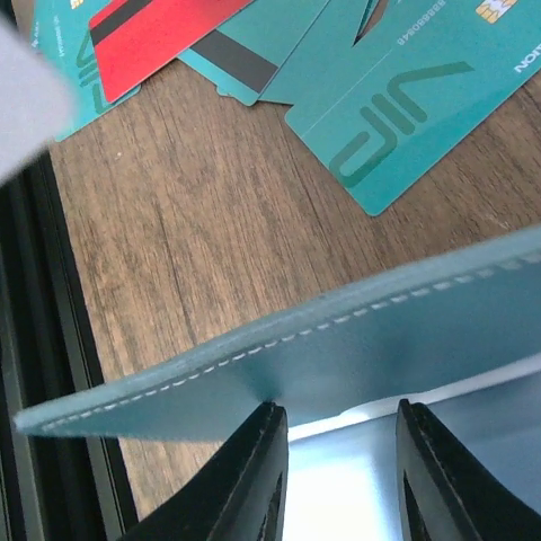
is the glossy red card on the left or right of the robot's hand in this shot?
left
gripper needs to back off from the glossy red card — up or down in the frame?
down
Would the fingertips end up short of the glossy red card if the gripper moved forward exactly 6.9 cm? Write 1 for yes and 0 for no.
1
